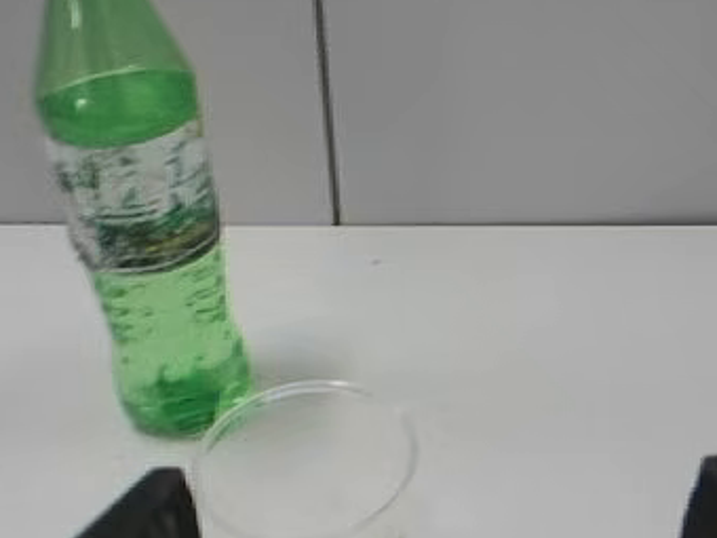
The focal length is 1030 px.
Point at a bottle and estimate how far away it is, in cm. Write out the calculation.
Position in the image: (119, 108)
Edges: (56, 173), (201, 134)
Size in pixels = sqrt((201 - 56)**2 + (173 - 134)**2) = 150 px
Actual size ~ 5.4 cm
Distance from the camera = focal length * actual size / size in pixels = 1030 * 5.4 / 150 = 37.1 cm
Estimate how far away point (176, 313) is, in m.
0.434
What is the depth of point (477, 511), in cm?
43.3
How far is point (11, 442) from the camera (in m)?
0.470
